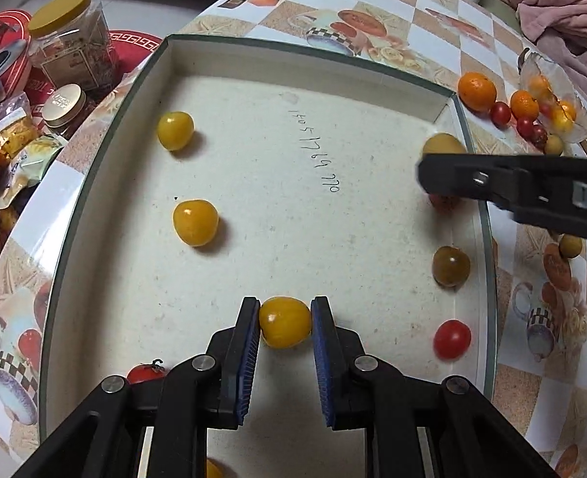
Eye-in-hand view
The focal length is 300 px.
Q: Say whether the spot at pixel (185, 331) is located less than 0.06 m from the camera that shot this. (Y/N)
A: N.
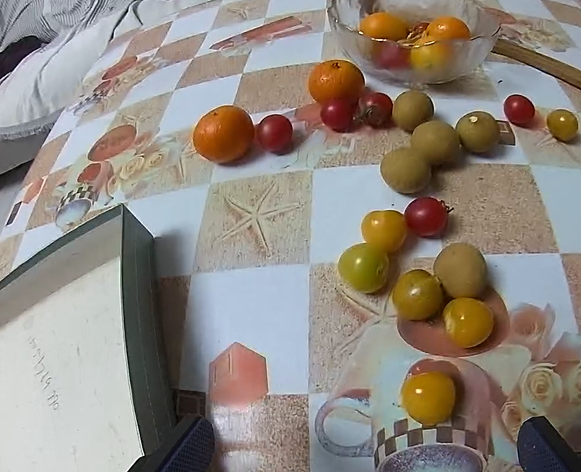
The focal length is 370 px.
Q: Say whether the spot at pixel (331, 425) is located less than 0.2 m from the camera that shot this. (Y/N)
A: Y.
